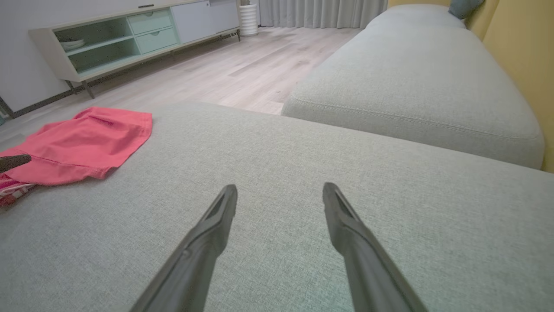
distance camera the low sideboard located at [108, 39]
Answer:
65.4 inches.
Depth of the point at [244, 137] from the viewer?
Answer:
13.2 inches.
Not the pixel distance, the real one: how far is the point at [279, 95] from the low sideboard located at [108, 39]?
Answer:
60.0 inches.
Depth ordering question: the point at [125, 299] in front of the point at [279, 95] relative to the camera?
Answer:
Yes.
